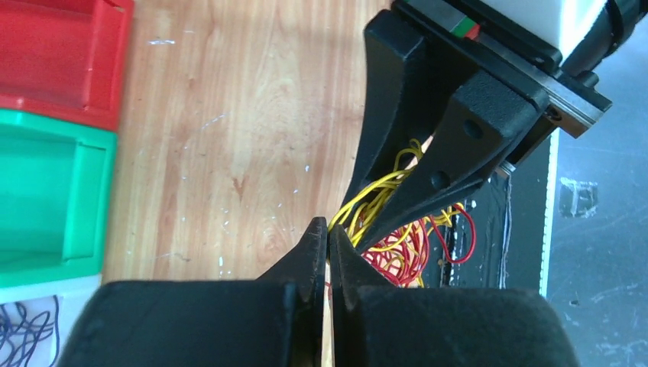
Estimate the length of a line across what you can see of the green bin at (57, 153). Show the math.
Physical size ≈ 12.0 cm
Opposite edges: (58, 120), (58, 280)
Apparent size = 280 - 120 = 160 px
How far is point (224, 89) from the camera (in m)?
0.328
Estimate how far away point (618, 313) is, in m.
0.413
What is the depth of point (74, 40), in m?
0.300
